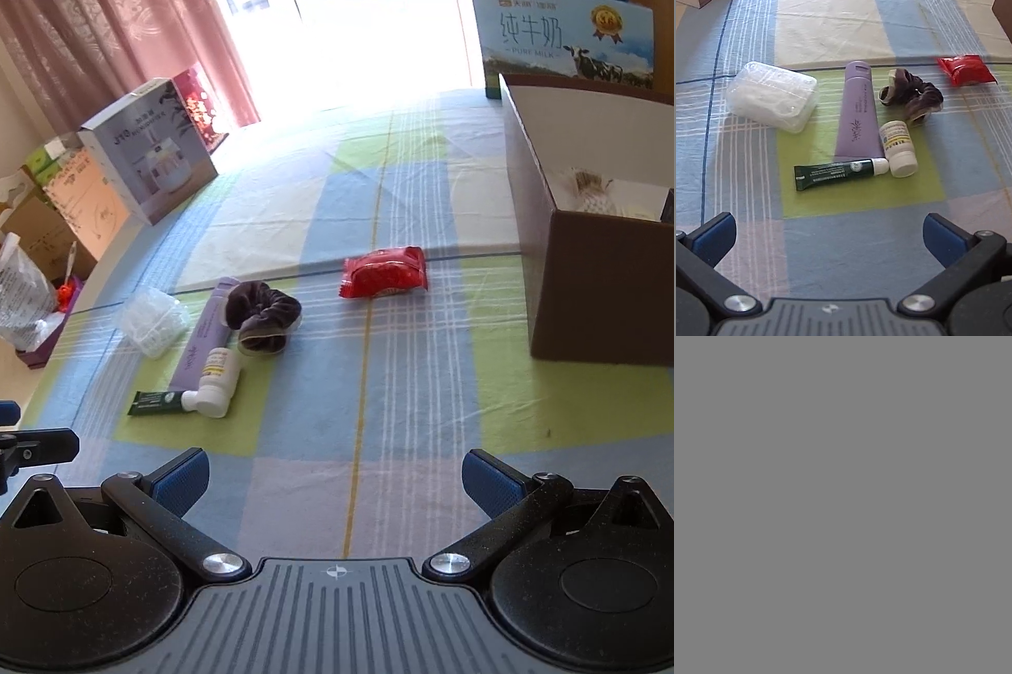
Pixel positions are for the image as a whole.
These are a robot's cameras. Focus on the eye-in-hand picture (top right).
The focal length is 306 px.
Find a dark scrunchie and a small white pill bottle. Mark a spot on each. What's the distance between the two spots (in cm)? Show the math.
Dark scrunchie: at (912, 95), depth ≈ 29.5 cm
Small white pill bottle: at (898, 149), depth ≈ 26.9 cm
Difference in the image plane ≈ 5.7 cm
Depth difference = 29.5 − 26.9 = 2.6 cm
Total distance = √(difference in the image plane² + depth difference²) = √(5.7² + 2.6²) = 6.3 cm
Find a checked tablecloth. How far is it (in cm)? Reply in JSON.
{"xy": [918, 17], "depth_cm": 41.4}
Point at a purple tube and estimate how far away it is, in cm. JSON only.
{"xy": [860, 112], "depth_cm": 29.6}
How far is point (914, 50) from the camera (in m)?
0.37
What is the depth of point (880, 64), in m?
0.36
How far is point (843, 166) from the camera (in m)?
0.27
